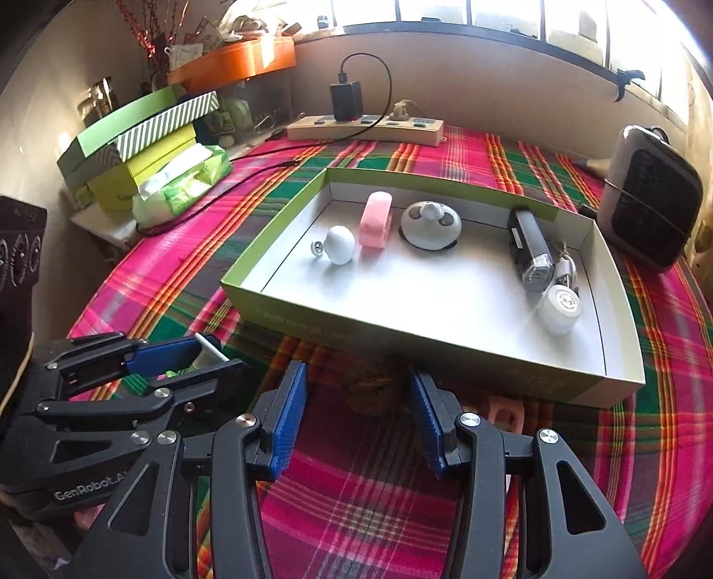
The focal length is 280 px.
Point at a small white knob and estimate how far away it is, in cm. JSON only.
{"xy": [339, 245], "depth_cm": 17.5}
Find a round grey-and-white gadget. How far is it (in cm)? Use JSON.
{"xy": [430, 225], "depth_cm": 18.5}
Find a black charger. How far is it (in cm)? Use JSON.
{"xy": [347, 100], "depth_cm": 34.8}
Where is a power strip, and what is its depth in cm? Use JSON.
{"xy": [401, 133], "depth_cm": 34.2}
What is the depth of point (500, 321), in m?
0.15
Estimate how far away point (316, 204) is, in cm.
22.2
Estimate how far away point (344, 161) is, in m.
0.32
